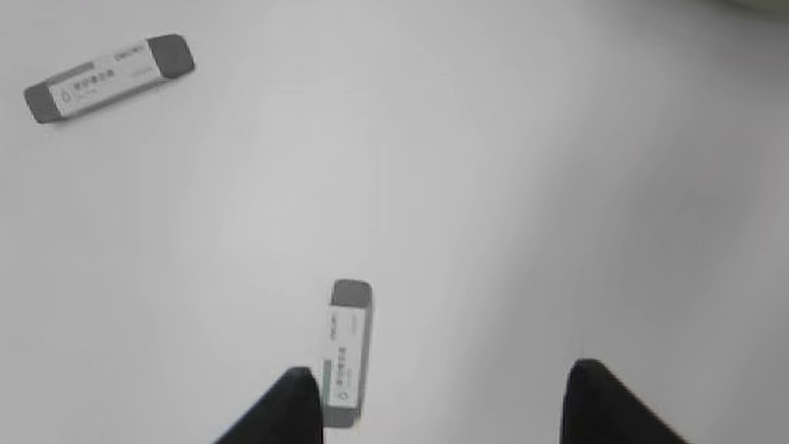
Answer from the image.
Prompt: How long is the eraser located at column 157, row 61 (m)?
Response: 0.065 m

